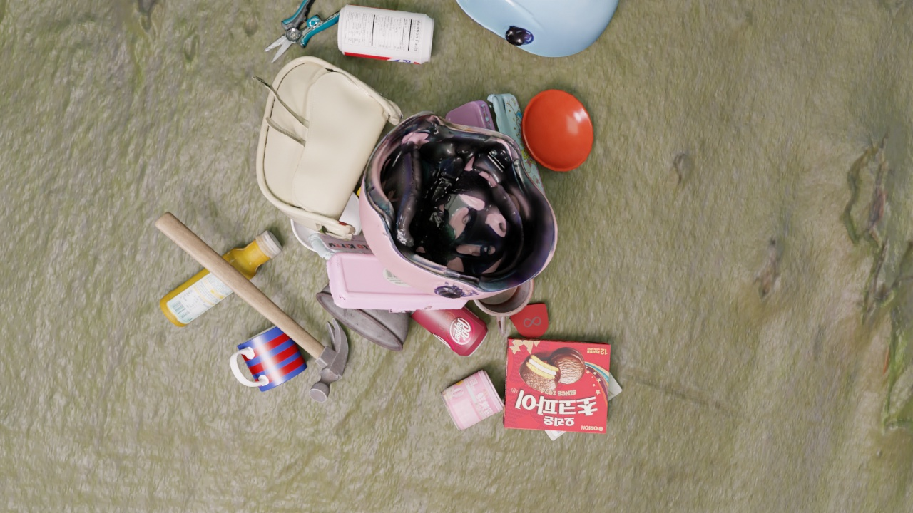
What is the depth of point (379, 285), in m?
0.866
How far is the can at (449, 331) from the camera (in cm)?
97.7
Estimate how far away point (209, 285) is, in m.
0.931
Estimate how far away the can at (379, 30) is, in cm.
94.7
